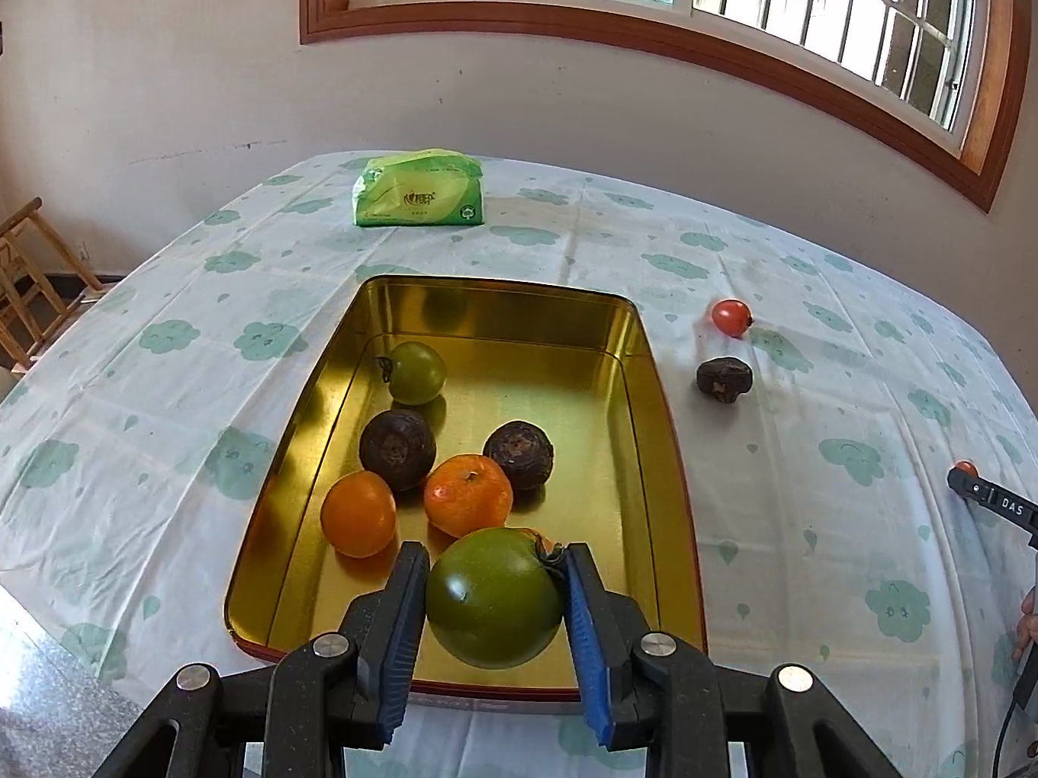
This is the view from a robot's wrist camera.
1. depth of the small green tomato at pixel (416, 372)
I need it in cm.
Approx. 26.0 cm
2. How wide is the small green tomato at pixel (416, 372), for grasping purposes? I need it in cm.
Approx. 3.5 cm
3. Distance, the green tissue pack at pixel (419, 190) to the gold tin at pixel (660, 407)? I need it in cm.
Approx. 34.7 cm
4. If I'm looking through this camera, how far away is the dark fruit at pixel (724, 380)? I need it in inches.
Approx. 11.3 in
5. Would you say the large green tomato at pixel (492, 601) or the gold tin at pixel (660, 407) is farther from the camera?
The gold tin
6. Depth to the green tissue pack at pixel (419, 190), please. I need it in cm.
Approx. 42.6 cm
